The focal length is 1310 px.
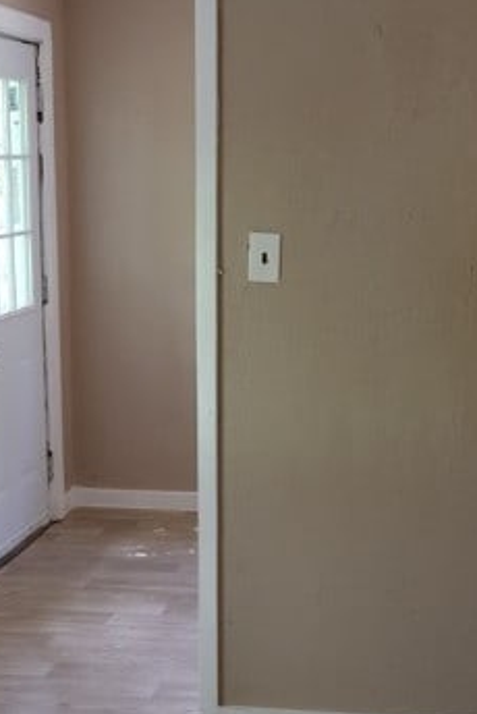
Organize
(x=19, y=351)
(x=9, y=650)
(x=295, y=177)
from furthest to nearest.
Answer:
(x=19, y=351) → (x=9, y=650) → (x=295, y=177)

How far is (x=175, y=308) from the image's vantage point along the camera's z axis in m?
5.75

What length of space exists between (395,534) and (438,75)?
47.1 inches

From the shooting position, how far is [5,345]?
524 cm

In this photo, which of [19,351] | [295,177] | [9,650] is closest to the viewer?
[295,177]

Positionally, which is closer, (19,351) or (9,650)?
(9,650)

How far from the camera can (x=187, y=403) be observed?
19.0ft

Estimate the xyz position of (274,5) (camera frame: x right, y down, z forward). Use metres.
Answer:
(0.09, -0.89, 3.36)

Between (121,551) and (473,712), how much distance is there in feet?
7.12

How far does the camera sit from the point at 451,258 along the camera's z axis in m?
3.35

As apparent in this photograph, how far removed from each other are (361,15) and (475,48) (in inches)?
11.8

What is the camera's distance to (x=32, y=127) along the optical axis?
18.0 feet

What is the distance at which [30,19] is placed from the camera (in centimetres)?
531

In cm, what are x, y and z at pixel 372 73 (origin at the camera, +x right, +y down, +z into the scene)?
(34, -72, 334)

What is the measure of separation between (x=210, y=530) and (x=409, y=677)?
673 millimetres

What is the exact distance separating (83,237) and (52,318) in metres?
0.40

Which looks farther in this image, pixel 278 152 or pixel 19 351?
pixel 19 351

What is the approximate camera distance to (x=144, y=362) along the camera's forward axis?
582 cm

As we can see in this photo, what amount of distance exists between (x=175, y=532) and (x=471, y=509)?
236cm

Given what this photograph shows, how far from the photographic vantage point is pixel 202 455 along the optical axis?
353 centimetres

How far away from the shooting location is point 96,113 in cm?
572

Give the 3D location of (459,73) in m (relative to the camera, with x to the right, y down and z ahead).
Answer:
(0.56, -0.71, 3.30)

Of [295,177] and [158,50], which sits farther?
[158,50]
